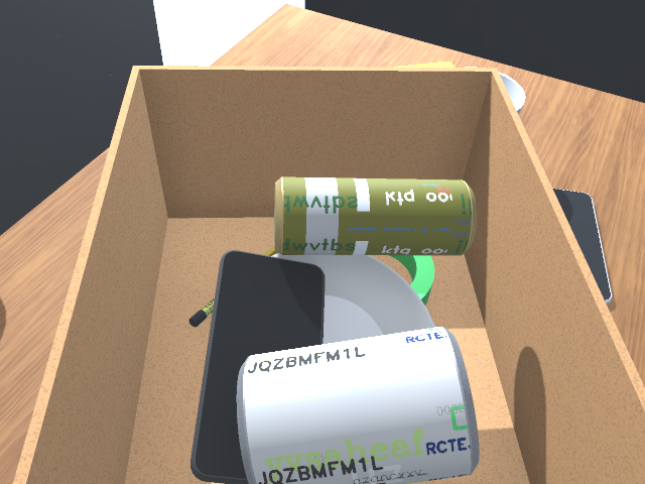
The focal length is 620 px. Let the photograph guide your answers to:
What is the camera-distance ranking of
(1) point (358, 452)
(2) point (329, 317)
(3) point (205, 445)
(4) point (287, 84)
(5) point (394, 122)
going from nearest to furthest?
(1) point (358, 452) < (3) point (205, 445) < (2) point (329, 317) < (4) point (287, 84) < (5) point (394, 122)

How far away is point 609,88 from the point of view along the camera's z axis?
900mm

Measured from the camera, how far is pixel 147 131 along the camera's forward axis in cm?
52.9

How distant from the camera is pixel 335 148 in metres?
0.57

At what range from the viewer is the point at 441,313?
0.55 meters

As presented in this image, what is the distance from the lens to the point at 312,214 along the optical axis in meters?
0.40

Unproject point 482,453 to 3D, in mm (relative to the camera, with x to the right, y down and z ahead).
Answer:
(119, 157, 464)

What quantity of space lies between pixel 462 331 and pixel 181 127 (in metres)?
0.30

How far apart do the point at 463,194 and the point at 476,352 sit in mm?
170

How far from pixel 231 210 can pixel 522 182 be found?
28.7 cm

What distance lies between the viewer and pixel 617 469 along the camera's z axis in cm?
33.2

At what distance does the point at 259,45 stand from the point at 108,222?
53.1 cm

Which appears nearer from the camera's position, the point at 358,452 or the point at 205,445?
the point at 358,452

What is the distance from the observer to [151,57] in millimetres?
1140

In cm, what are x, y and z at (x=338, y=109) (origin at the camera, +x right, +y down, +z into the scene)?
(1.3, -11.4, 53.8)

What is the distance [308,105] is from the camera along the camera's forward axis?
533mm
